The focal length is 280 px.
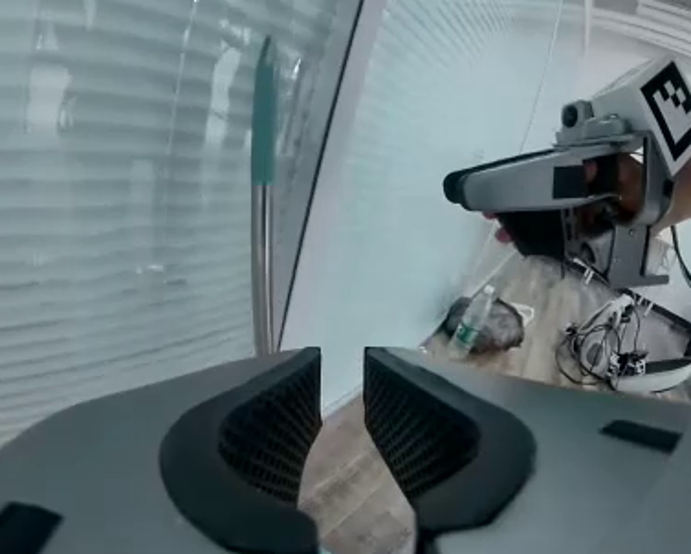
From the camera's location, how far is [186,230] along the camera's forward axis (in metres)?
0.23

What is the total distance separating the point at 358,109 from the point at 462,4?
303 mm

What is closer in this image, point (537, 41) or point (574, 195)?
point (574, 195)

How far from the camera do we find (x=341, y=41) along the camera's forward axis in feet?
0.71

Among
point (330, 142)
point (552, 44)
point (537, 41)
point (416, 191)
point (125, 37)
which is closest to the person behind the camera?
point (125, 37)

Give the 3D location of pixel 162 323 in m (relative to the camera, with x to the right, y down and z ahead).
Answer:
(-0.193, 0.057, 0.268)

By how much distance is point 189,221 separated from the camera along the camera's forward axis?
0.23 metres

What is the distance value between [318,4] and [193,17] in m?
0.12

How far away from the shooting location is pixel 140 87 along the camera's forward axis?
0.14 meters

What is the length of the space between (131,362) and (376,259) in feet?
1.35

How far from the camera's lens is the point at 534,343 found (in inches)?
49.71

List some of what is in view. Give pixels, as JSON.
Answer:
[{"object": "broom", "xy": [263, 142]}]

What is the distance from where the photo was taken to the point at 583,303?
1792 millimetres

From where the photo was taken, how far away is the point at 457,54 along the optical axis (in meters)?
0.36

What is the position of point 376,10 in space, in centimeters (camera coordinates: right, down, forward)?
(3.5, -27.6, 20.4)

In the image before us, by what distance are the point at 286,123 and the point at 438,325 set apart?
46.23 inches

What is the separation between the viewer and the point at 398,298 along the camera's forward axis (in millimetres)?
715

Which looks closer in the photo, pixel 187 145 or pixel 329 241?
pixel 187 145
